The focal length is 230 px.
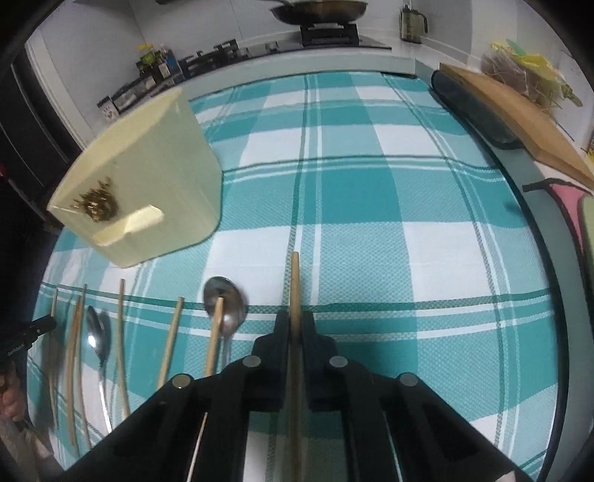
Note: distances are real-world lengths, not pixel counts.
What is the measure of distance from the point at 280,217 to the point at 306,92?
31.8 centimetres

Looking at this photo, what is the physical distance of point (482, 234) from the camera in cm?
16.1

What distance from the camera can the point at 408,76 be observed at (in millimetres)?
364

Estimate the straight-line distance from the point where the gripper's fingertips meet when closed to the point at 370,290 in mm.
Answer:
66

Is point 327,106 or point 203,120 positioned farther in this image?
point 203,120

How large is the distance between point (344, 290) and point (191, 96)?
2.039 feet

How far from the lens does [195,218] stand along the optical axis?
0.191 metres

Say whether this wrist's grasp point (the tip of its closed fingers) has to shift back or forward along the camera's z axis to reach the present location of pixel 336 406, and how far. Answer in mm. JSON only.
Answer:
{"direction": "back", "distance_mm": 68}

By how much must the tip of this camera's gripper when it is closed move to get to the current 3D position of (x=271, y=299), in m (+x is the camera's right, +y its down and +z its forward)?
(-0.018, -0.004, 0.044)

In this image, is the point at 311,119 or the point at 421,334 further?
the point at 311,119

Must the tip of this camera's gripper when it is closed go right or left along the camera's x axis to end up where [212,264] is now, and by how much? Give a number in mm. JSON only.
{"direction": "left", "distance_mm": 75}

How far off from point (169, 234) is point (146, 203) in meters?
0.045

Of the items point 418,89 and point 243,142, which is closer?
point 243,142

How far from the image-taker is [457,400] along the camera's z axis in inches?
4.14

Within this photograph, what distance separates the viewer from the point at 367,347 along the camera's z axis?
0.142 metres

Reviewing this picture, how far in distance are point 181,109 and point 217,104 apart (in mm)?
332

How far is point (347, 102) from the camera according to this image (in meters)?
0.311

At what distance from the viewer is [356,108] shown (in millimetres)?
296

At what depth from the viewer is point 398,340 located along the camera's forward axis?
13.9cm

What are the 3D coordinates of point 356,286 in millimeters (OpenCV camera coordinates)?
(47, 22, 166)

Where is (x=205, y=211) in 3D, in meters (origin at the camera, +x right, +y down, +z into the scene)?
(-0.081, -0.041, 0.195)

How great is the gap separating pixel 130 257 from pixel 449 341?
0.307 meters

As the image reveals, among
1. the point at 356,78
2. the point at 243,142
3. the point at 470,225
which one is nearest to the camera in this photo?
the point at 470,225

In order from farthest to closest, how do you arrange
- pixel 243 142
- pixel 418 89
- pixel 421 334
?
1. pixel 418 89
2. pixel 243 142
3. pixel 421 334

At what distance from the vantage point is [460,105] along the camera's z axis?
228 mm

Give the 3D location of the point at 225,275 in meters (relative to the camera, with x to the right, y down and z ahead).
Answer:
(-0.059, 0.016, 0.191)

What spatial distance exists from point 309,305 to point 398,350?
7.4 centimetres
